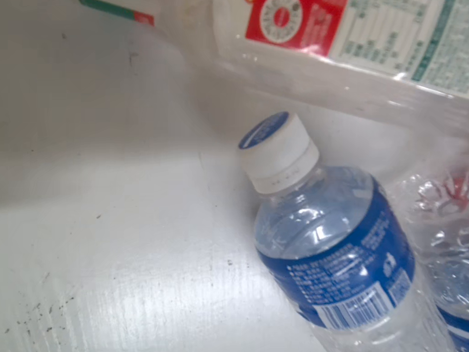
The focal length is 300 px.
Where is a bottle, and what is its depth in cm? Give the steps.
Location: (334, 252)
Edge pixels: (284, 291), (403, 234)
Size in the image = √((403 - 284)² + (291 - 234)²) = 132 px
True size ≈ 5.6 cm
Distance = focal length · true size / size in the image = 300 · 5.6 / 132 = 12.7 cm
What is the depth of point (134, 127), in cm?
14.6
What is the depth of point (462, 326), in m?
0.183
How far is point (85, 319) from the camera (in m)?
0.162
